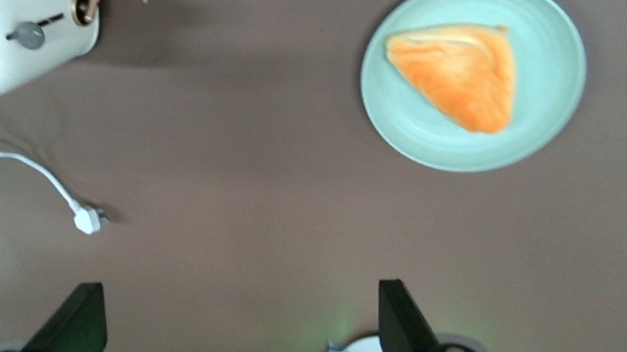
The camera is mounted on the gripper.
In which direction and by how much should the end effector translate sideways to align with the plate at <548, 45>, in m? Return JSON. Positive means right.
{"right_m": 0.259}
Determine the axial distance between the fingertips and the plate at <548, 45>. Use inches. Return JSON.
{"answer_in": 11.2}
